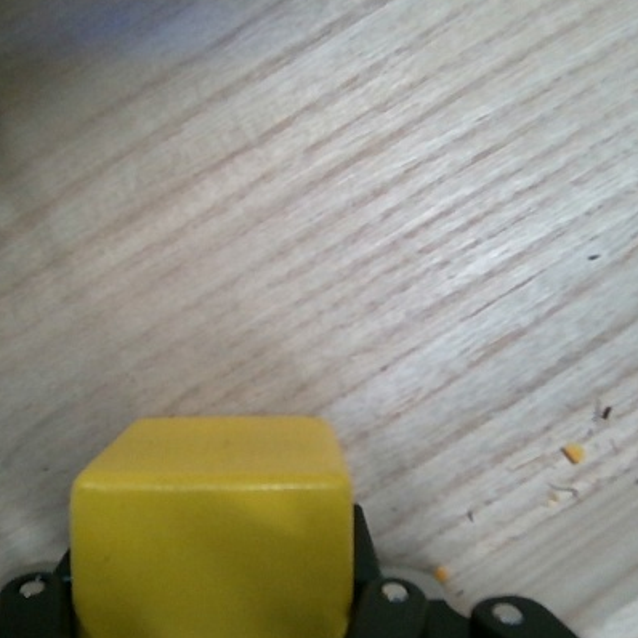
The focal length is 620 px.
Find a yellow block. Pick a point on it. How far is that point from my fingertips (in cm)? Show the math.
Where the fingertips would meet: pixel (234, 537), depth ≈ 16.4 cm
Yellow block: pixel (212, 524), depth ≈ 10.7 cm
Ahead = object depth - fingertip depth = 10.7 - 16.4 = -5.7 cm
Right of the fingertips ≈ 0.0 cm
Down from the fingertips ≈ -2.3 cm
Straight-line distance = sqrt(ahead^2 + right^2 + down^2) = sqrt((-5.7)^2 + 0.0^2 + (-2.3)^2) = 6.1 cm
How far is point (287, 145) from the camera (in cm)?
15.1
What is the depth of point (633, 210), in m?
0.151
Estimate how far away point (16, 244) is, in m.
0.153
